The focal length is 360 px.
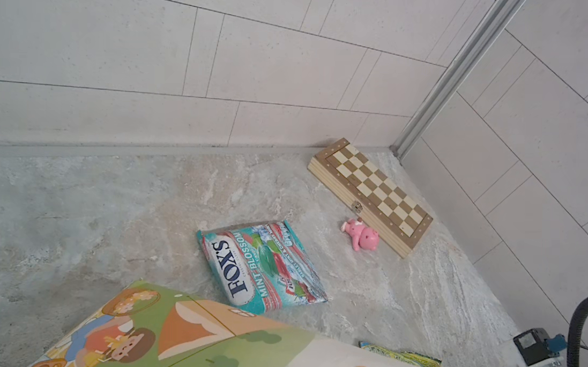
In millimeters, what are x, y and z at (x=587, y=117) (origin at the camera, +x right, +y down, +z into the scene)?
(514, -105, 636)

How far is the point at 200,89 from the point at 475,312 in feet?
1.942

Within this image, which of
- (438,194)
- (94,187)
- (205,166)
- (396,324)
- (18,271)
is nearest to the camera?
(18,271)

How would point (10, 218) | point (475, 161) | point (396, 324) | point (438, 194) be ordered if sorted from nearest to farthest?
1. point (10, 218)
2. point (396, 324)
3. point (475, 161)
4. point (438, 194)

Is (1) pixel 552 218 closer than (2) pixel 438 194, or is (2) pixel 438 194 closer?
(1) pixel 552 218

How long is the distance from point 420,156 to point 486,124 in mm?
169

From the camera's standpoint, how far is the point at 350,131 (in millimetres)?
820

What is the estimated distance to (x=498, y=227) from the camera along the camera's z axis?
0.753m

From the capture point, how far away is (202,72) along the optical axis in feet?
1.834

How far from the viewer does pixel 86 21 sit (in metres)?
0.447

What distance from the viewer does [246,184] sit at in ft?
1.969

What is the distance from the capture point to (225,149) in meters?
0.634

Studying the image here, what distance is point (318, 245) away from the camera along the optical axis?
57.4 centimetres

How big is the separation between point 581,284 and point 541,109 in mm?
315

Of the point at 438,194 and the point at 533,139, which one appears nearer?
the point at 533,139

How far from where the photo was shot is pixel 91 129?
0.537 metres

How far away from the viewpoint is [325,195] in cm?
66.4

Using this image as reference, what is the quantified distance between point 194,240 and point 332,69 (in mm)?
377

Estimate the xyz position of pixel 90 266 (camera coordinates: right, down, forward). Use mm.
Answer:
(-232, 90, 407)

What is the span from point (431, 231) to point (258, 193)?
1.233 feet

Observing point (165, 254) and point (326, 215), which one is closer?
point (165, 254)

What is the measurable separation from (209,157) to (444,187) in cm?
55.6

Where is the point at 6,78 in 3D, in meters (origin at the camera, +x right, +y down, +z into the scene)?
(-0.335, -0.112, 0.447)
